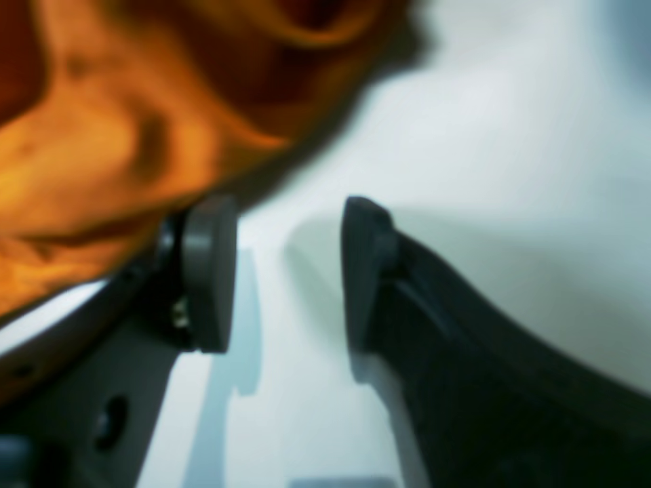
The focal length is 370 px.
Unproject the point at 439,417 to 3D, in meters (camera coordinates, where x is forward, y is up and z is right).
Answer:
(0.072, -0.032, 0.021)

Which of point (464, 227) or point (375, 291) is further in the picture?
point (464, 227)

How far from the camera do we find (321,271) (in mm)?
134

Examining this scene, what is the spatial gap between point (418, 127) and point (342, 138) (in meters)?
0.026

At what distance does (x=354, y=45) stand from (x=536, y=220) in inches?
3.24

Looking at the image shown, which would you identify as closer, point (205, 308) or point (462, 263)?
point (205, 308)

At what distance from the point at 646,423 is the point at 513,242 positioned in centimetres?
7.9

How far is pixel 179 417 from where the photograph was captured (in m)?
0.142

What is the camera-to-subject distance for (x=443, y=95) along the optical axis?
0.129m

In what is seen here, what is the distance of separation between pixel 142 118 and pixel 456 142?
104 mm

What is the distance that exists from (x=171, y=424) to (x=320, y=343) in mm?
71

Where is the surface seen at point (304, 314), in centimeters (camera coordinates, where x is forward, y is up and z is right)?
(13.4, -2.5, -0.8)

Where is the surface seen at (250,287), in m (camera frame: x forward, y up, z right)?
(0.139, -0.017, -0.029)

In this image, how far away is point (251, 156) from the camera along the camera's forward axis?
0.129 meters

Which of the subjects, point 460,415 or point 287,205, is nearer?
point 460,415

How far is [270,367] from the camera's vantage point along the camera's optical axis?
5.33 inches

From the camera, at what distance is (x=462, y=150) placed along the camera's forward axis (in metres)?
0.126

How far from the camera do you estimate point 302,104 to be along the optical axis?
0.132 meters

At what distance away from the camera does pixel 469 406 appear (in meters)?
0.063

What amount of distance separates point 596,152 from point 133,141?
0.144 m

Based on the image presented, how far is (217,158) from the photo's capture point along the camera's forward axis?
0.127 metres
